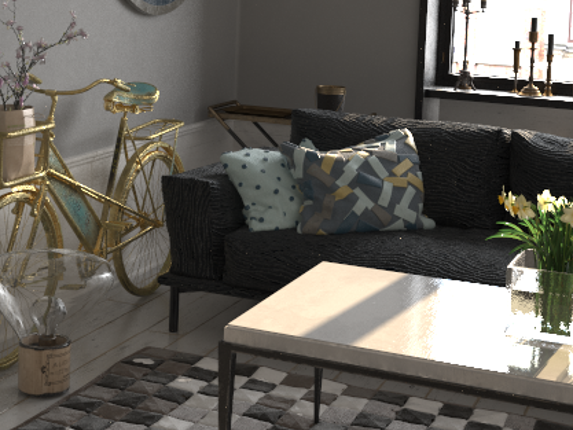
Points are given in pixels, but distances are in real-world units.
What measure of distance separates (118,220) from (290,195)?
0.68 meters

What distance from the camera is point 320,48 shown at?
233 inches

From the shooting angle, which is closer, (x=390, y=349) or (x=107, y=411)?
(x=390, y=349)

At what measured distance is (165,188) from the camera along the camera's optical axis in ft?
14.8

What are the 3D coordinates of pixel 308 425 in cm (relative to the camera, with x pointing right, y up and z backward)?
(6, -62, -376)

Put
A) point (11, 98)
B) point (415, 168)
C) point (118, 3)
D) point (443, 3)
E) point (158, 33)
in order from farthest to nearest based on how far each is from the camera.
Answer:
point (443, 3)
point (158, 33)
point (118, 3)
point (415, 168)
point (11, 98)

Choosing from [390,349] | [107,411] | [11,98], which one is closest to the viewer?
[390,349]

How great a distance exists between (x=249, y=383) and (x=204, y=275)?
0.58 m

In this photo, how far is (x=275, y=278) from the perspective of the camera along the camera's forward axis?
4.33 meters

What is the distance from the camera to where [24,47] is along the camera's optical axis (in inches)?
153

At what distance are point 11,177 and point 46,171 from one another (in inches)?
7.0

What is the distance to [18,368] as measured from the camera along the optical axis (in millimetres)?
3914

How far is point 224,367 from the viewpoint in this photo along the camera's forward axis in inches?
120

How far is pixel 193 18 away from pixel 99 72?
34.5 inches

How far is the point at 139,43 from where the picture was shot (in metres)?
5.11

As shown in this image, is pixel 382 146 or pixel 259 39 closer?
pixel 382 146

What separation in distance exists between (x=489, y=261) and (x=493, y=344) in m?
1.24

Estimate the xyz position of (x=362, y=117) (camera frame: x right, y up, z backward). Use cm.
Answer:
(30, 39, -487)

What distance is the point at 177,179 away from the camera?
449 centimetres

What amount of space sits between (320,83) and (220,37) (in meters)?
0.54

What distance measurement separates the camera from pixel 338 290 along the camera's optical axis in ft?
11.1

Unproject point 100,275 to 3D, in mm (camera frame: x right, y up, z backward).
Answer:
(-575, -185, -3796)

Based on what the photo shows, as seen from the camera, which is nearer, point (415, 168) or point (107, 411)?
point (107, 411)
